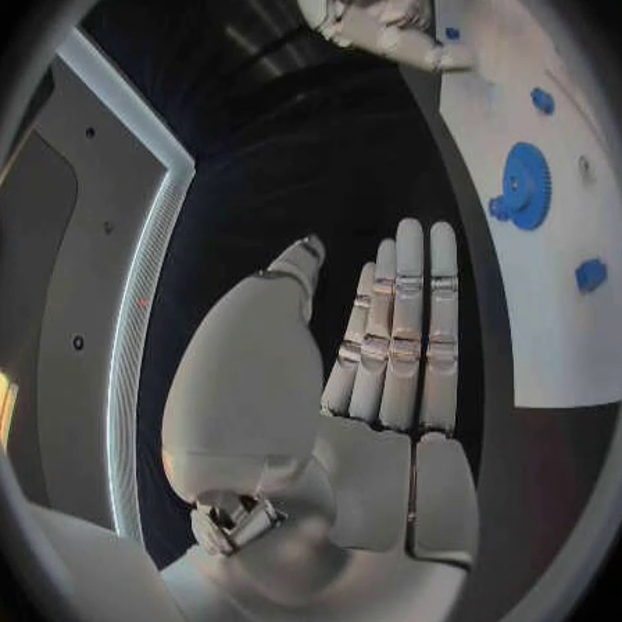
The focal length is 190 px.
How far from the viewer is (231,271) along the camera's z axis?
2.512 ft

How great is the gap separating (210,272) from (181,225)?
69.1 centimetres

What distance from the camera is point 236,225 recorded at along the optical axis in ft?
2.76

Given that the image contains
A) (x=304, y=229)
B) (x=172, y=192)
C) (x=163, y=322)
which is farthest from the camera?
(x=172, y=192)

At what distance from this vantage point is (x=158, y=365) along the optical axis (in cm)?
82.9

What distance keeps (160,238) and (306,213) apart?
4.105ft

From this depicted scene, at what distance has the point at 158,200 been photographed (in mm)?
1170

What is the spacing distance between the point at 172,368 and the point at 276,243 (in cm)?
71.3

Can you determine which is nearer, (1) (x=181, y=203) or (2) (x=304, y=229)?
(2) (x=304, y=229)

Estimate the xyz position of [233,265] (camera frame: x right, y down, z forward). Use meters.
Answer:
(-0.334, -0.156, 0.768)

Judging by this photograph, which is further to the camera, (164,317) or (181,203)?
(181,203)

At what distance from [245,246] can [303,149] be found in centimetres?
49.7

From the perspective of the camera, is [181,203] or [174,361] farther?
[181,203]

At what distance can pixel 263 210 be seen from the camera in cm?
79.2

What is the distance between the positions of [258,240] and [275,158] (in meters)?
0.45

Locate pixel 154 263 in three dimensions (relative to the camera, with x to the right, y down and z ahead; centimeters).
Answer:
(-115.7, -27.8, 109.0)

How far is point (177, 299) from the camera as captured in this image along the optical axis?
899mm

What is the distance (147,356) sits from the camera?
90.5 centimetres

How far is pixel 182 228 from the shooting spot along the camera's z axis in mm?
1130

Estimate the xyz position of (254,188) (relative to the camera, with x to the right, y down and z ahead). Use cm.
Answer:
(-29.3, -51.1, 87.4)

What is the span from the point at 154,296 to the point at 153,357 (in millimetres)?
387

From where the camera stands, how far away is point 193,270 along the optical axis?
0.90 m

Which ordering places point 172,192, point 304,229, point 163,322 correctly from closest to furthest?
point 304,229, point 163,322, point 172,192
